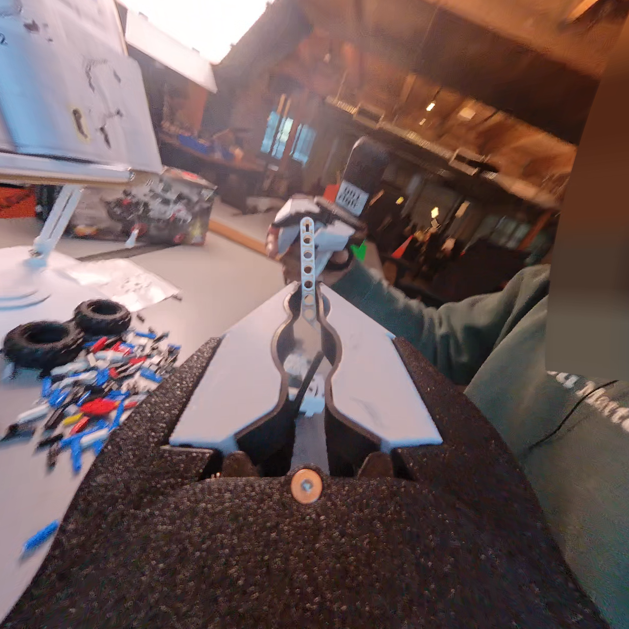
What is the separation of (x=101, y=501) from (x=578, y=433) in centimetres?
31.0

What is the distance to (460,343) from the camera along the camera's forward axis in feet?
1.431

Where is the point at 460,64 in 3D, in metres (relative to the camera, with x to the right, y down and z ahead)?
(1.638, -2.802, 3.046)

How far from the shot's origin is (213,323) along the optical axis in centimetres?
42.7

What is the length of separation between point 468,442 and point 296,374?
24.5 cm

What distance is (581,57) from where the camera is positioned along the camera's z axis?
110.27 inches

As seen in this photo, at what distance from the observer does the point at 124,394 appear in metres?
0.263

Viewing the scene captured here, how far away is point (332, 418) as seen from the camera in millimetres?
73

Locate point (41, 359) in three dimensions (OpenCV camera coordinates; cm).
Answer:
(-24.8, 4.1, 24.7)

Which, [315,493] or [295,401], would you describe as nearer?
[315,493]

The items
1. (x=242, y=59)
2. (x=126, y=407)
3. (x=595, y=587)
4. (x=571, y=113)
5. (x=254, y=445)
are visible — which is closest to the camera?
(x=254, y=445)

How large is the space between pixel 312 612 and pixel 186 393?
55 mm

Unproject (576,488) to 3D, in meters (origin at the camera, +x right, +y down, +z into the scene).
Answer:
(0.194, 0.129, 0.201)

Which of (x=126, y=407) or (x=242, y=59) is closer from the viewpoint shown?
(x=126, y=407)

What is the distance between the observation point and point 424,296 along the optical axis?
1.138 m

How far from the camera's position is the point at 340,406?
0.072 meters

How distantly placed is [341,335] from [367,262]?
1.184m

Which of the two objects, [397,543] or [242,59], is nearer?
[397,543]

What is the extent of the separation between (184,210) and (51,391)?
46.4 centimetres

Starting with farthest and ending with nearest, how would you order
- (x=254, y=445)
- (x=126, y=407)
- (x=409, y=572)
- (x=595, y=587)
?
(x=126, y=407) > (x=595, y=587) > (x=254, y=445) > (x=409, y=572)

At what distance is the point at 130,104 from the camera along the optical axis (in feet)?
1.133

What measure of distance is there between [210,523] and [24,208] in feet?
6.591

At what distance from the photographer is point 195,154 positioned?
32.76 inches
